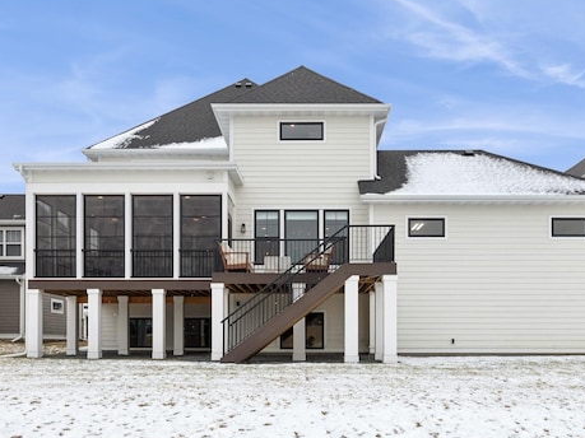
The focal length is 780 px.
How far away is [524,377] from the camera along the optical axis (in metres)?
15.3

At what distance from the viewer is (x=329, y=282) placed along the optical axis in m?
18.9

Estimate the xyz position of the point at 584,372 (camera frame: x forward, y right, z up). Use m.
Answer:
(16.43, 6.23, -3.28)

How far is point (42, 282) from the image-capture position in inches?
838

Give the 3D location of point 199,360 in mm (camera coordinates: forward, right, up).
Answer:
(20140, -2379, -3640)

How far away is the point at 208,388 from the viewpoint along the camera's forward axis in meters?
13.5

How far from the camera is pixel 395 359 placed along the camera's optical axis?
1910 cm

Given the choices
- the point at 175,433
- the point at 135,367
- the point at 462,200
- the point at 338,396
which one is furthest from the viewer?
the point at 462,200

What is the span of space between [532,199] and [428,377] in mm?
8760

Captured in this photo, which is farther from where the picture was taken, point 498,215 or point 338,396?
point 498,215

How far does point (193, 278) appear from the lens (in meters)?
21.2

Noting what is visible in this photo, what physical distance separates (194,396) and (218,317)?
721 cm

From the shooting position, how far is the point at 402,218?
22447 millimetres

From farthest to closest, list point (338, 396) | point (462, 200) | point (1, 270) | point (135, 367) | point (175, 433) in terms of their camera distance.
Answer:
point (1, 270) → point (462, 200) → point (135, 367) → point (338, 396) → point (175, 433)

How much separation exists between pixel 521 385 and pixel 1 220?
86.8ft

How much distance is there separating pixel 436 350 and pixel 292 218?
5.74m

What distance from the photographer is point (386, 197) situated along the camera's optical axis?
72.5 ft

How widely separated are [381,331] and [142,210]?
7.23 m

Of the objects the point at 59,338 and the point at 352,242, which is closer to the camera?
the point at 352,242

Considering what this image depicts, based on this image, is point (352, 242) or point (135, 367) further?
point (352, 242)

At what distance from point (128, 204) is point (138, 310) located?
5.03 meters

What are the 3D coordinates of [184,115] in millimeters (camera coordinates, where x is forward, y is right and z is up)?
(28477, -3927, 3773)

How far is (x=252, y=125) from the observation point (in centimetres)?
2375
